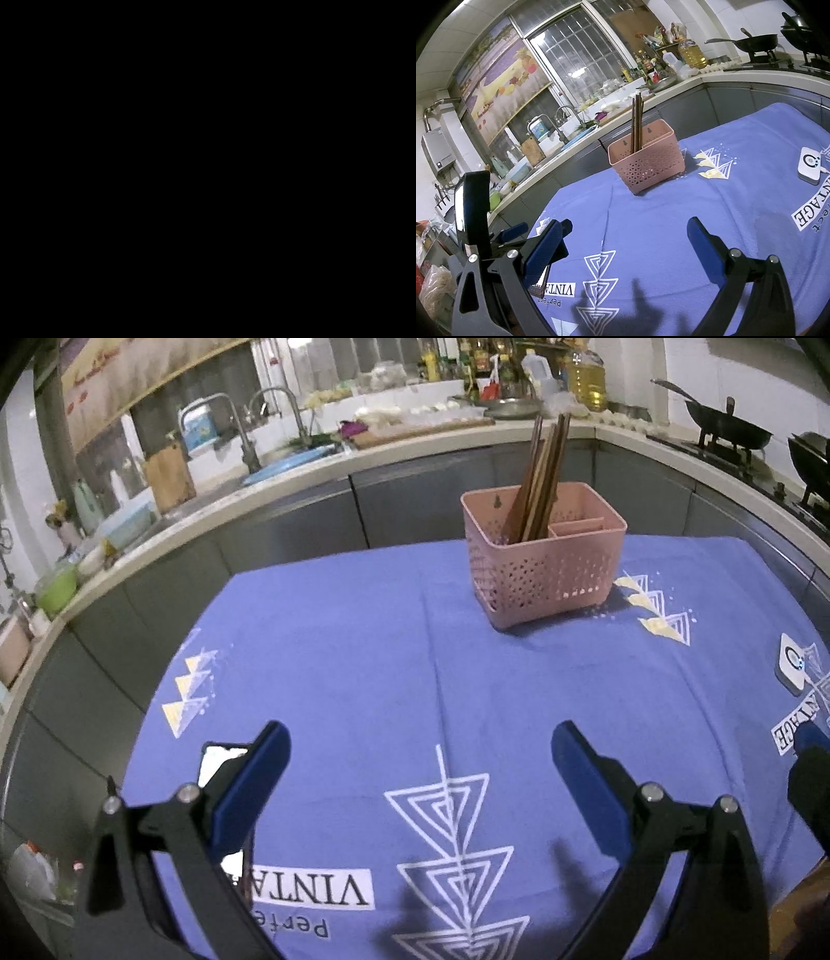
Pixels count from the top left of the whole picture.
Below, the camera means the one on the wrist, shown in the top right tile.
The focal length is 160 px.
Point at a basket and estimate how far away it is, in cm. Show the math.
Pixel: (646, 160)
Opposite edges: (615, 172), (677, 142)
Apparent span = sqrt((677 - 615)**2 + (172 - 142)**2) = 69 px
Real span ~ 15.9 cm
Depth = focal length * real span / apparent span = 160 * 15.9 / 69 = 36.9 cm
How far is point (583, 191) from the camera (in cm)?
59.4
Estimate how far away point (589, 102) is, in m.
1.288
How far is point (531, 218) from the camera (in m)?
1.079
